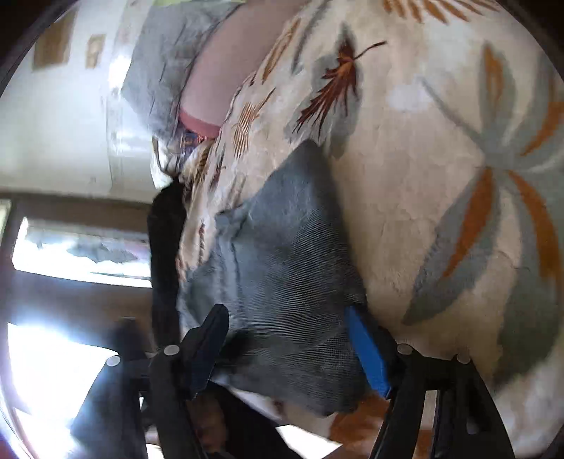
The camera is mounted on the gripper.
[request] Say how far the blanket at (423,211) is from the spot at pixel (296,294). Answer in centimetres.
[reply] approximately 9.4 centimetres
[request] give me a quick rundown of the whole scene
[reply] A wrist or gripper camera looks across a bed-like surface covered in cream fabric with a leaf print in orange, brown and grey. A dark grey cloth lies bunched up by the black and blue gripper fingers. There are pillow-like items in grey and pink at the far end, and bright light comes in from the left.
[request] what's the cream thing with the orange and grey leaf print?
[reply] a bedsheet or similar bed cover
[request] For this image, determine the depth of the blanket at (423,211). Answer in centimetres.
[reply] approximately 7.8 centimetres
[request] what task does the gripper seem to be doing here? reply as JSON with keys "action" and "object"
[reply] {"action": "grasping or handling", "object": "dark grey cloth"}
